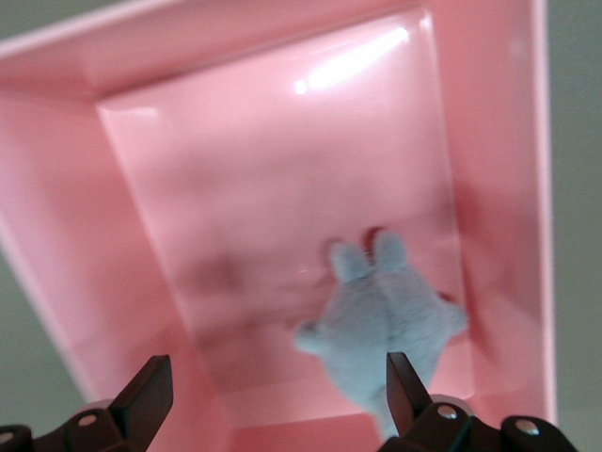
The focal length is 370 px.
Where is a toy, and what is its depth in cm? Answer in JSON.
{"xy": [381, 325], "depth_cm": 22.8}
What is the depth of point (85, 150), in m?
0.227
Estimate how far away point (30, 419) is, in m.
0.349
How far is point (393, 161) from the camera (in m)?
0.241
